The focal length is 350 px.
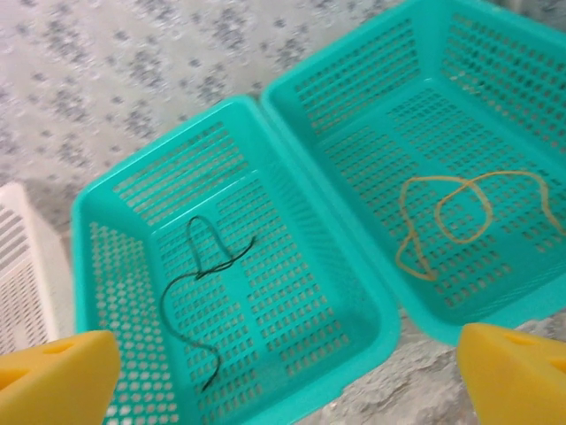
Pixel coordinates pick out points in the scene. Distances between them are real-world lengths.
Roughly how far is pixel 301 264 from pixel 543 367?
0.330 meters

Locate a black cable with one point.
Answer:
(215,268)

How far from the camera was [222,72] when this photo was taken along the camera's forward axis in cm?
45.0

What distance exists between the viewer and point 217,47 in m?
0.423

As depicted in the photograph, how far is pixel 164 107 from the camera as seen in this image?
18.61 inches

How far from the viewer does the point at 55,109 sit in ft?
1.457

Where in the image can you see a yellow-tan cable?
(451, 217)

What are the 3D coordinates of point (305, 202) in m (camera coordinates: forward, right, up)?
(0.329, 0.020, 0.010)

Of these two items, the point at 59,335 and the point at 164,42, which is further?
the point at 164,42

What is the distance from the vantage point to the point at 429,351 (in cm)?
31.0

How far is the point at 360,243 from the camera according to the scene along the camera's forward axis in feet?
0.888

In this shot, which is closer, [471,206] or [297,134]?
[471,206]

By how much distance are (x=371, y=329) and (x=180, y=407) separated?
0.716 feet

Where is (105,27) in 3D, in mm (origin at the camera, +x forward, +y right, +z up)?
(381, -199, 207)

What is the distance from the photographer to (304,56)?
45.4 cm

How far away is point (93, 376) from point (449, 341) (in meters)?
0.207

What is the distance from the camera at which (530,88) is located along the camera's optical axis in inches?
13.83

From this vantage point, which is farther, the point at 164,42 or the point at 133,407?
the point at 164,42

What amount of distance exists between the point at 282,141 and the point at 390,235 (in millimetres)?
155
